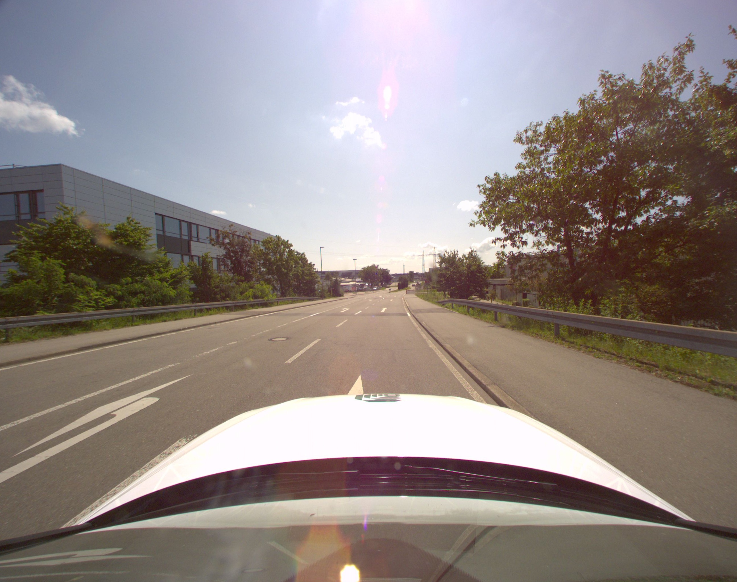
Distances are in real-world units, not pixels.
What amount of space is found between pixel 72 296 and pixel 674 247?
70.9 ft

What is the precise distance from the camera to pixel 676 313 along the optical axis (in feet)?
25.1

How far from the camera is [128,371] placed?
539 centimetres

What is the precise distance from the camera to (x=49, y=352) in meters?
6.73

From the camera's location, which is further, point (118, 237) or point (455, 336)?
point (118, 237)

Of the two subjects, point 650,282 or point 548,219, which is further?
point 548,219

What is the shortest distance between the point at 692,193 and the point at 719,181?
1.99 feet

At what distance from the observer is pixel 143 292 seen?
1450 cm

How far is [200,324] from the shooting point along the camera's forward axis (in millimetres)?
12390

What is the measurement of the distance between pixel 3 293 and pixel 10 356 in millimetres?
8343

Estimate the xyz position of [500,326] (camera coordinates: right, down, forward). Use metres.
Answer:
(4.34, 1.25, 9.45)

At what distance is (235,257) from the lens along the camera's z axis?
85.0 ft

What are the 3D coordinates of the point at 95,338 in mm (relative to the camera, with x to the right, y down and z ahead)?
(-8722, 1538, 8662)

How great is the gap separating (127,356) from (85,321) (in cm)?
631

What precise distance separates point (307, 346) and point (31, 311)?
11.1 m

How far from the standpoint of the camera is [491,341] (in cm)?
709

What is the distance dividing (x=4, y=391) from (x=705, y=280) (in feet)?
50.4

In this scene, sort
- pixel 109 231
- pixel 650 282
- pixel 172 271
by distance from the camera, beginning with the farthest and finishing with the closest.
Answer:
1. pixel 172 271
2. pixel 109 231
3. pixel 650 282

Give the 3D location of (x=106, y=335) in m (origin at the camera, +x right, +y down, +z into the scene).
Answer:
(-9.07, 1.55, 9.37)

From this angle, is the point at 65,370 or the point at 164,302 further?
the point at 164,302

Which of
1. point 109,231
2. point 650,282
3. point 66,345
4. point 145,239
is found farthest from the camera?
point 145,239

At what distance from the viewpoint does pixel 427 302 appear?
28943 mm

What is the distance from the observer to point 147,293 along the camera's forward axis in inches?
542
